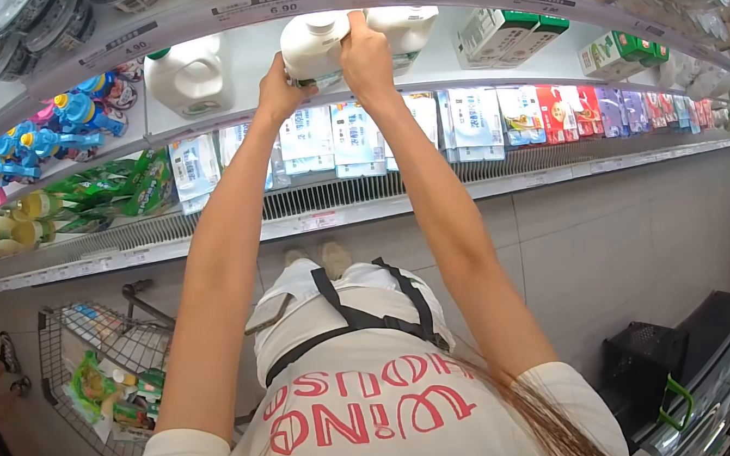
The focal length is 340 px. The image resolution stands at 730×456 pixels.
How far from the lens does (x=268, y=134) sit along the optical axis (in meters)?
0.410

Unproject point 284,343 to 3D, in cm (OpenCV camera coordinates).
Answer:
(-10.8, 15.7, 42.6)

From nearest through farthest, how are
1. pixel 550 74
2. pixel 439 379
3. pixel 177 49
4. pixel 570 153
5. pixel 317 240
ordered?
pixel 439 379, pixel 177 49, pixel 550 74, pixel 570 153, pixel 317 240

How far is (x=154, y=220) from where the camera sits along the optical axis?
85.2cm

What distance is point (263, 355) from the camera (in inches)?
17.46

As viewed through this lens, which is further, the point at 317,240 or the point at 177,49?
the point at 317,240

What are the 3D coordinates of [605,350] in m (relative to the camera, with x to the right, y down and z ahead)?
(1.572, 0.810, 1.660)

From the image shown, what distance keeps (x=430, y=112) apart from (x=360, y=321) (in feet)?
1.832

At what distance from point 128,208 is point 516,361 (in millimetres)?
854

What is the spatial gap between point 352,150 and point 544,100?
0.531 metres

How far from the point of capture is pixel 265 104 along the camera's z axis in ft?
1.395

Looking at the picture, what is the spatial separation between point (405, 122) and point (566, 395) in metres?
0.329

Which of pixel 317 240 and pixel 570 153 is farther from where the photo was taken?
pixel 317 240

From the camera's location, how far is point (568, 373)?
0.227m

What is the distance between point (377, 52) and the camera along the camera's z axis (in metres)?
0.366

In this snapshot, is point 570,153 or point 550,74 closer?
point 550,74

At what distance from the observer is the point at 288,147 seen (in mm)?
786

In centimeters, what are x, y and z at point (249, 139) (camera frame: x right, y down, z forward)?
(-14.7, -11.2, 39.7)

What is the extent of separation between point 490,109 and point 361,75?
47.1 centimetres

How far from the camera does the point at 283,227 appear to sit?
0.910m

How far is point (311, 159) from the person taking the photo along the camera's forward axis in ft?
2.600

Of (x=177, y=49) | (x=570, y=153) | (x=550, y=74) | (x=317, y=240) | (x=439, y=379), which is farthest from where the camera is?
(x=317, y=240)

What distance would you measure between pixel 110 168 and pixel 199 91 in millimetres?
533
